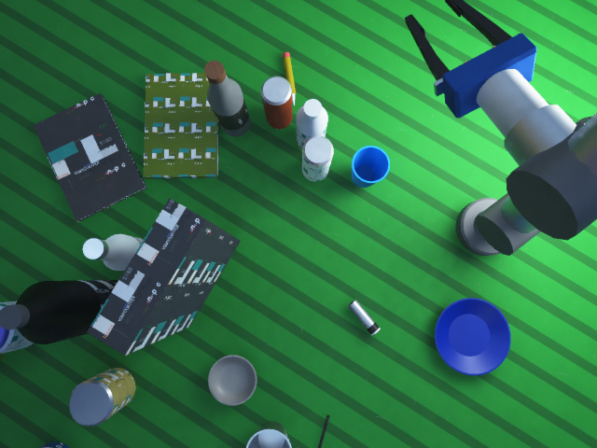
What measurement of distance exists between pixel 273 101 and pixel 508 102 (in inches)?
16.09

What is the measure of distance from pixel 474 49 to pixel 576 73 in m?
0.213

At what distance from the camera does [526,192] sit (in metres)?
0.439

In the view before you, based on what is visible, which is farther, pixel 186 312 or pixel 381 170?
pixel 381 170

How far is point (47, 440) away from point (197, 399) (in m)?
0.286

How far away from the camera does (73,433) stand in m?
0.837

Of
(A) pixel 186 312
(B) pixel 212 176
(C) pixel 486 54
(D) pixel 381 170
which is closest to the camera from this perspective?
(C) pixel 486 54

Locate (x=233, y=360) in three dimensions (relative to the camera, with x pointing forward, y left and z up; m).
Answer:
(0.844, 0.121, -0.256)

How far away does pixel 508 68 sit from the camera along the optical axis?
1.606 ft

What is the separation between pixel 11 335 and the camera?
0.763m

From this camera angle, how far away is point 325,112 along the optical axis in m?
0.781

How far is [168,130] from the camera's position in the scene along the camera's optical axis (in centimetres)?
89.0

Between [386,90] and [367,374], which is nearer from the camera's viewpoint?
[367,374]

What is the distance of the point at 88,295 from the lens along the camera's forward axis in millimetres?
681

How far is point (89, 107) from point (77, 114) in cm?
2.5

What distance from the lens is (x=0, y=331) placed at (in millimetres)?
746

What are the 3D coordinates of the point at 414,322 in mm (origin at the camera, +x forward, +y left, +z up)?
(860, -222, -188)

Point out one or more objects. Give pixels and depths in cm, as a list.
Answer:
- can [277,102]: 77.2 cm
- box [164,280]: 54.7 cm
